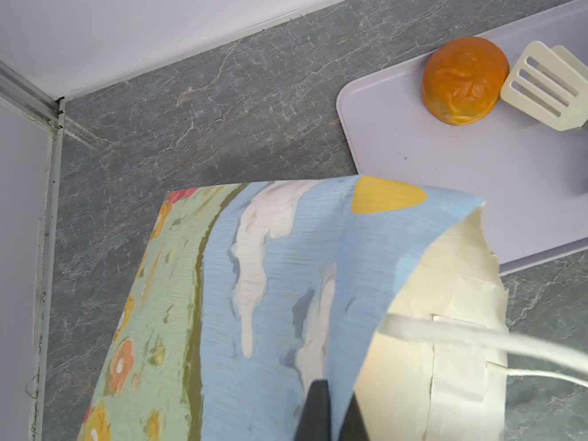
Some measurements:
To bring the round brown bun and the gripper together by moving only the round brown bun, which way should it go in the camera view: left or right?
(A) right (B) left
B
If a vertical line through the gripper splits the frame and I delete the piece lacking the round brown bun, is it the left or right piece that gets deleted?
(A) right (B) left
B
